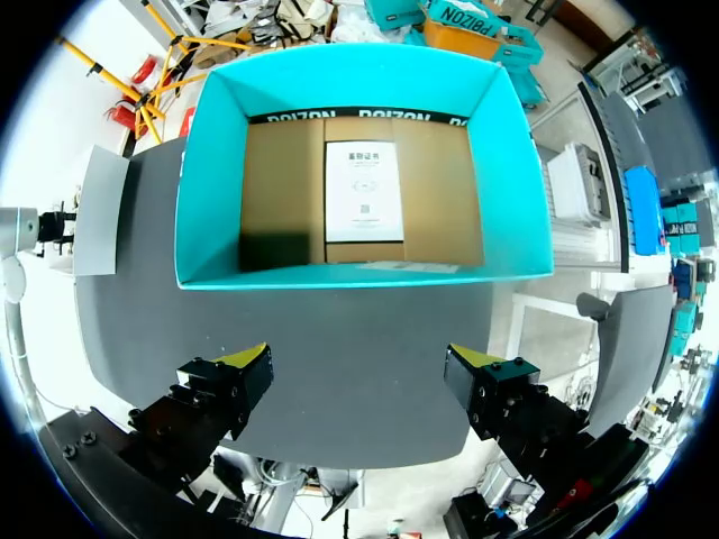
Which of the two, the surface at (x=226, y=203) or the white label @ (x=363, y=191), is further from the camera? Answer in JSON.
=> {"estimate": "white label @ (x=363, y=191)"}
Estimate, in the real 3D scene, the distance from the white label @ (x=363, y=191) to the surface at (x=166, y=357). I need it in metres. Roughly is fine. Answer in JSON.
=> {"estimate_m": 0.51}
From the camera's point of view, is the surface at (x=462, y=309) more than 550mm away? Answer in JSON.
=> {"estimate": false}
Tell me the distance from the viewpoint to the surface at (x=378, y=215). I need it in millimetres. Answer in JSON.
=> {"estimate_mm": 347}
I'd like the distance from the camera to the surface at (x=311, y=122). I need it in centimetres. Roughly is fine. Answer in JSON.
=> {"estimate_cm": 34}
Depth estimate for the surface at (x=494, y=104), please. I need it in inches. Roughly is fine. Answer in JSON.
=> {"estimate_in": 9}
